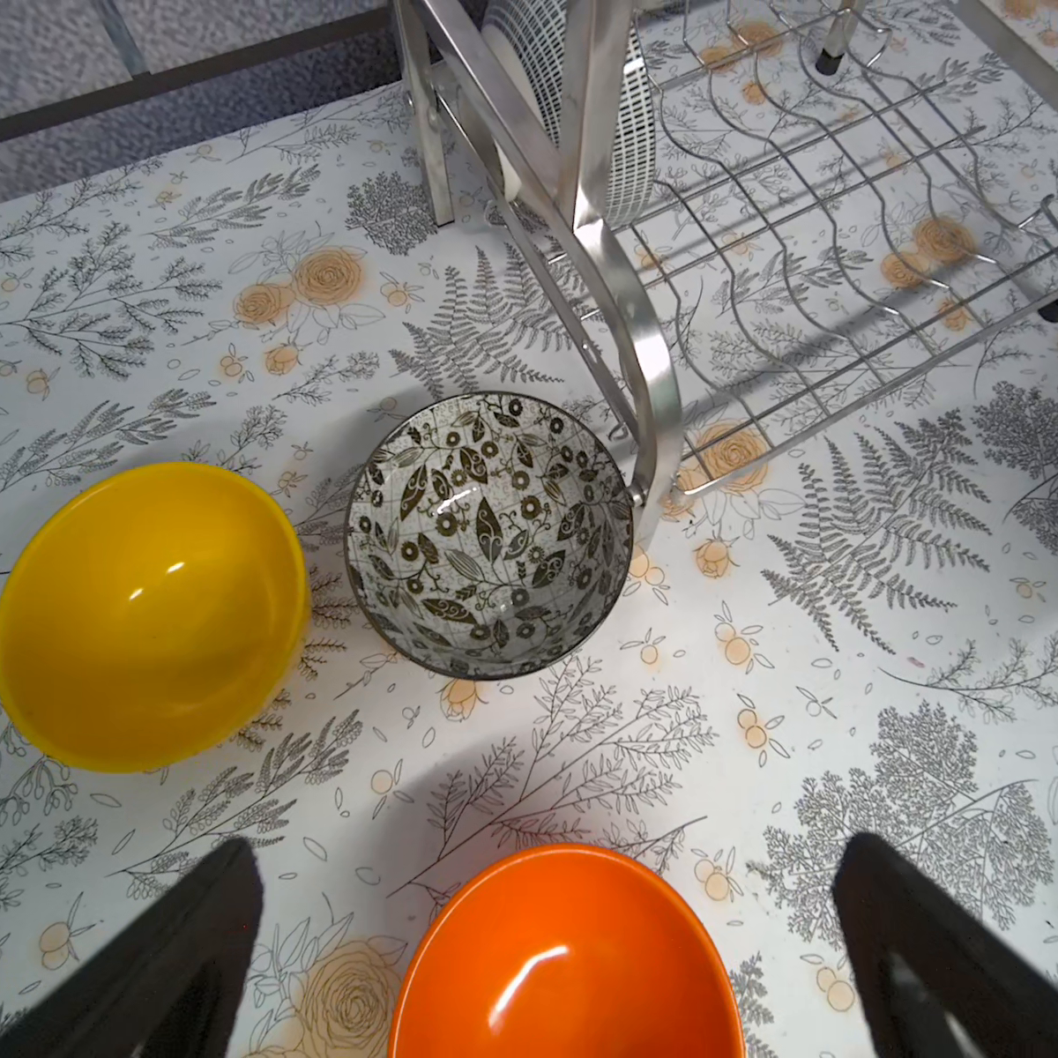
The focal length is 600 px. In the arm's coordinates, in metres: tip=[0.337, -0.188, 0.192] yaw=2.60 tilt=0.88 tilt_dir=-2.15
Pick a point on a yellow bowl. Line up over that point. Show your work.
Yellow bowl: at (150, 613)
Where the gripper would land: (522, 825)
Gap right in the picture ≈ -0.166 m
Gap up in the picture ≈ 0.081 m
Picture right, in the arm's axes = (cos(yaw), sin(yaw)) = (cos(2.60), sin(2.60)) = (-0.857, 0.516)
Picture up, in the arm's axes = (-sin(yaw), cos(yaw)) = (-0.516, -0.857)
Move = gap right × picture right + gap up × picture up = -0.166 × (-0.857, 0.516) + 0.081 × (-0.516, -0.857) = (0.100, -0.155) m
Target = tip + move = (0.337, -0.188) + (0.100, -0.155) = (0.437, -0.343) m
Distance to move = √(0.100² + (-0.155)²) = 0.184 m
Lined up before the move (within 0.02 m)? 0.184 ≥ 0.02, so no
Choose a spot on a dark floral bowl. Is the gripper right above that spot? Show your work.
Dark floral bowl: at (489, 535)
Where the gripper would land: (522, 825)
Gap right in the picture ≈ -0.017 m
Gap up in the picture ≈ 0.122 m
Picture right, in the arm's axes = (cos(yaw), sin(yaw)) = (cos(2.60), sin(2.60)) = (-0.857, 0.516)
Picture up, in the arm's axes = (-sin(yaw), cos(yaw)) = (-0.516, -0.857)
Move = gap right × picture right + gap up × picture up = -0.017 × (-0.857, 0.516) + 0.122 × (-0.516, -0.857) = (-0.048, -0.113) m
Target = tip + move = (0.337, -0.188) + (-0.048, -0.113) = (0.289, -0.301) m
Distance to move = √((-0.048)² + (-0.113)²) = 0.123 m
Lined up (within 0.02 m)? 0.123 ≥ 0.02, so no
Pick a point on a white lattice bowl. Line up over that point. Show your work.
White lattice bowl: at (635, 145)
Where the gripper would land: (522, 825)
Gap right in the picture ≈ 0.042 m
Gap up in the picture ≈ 0.240 m
Picture right, in the arm's axes = (cos(yaw), sin(yaw)) = (cos(2.60), sin(2.60)) = (-0.857, 0.516)
Picture up, in the arm's axes = (-sin(yaw), cos(yaw)) = (-0.516, -0.857)
Move = gap right × picture right + gap up × picture up = 0.042 × (-0.857, 0.516) + 0.240 × (-0.516, -0.857) = (-0.160, -0.184) m
Target = tip + move = (0.337, -0.188) + (-0.160, -0.184) = (0.177, -0.372) m
Distance to move = √((-0.160)² + (-0.184)²) = 0.244 m
Lined up before the move (within 0.02 m)? 0.244 ≥ 0.02, so no
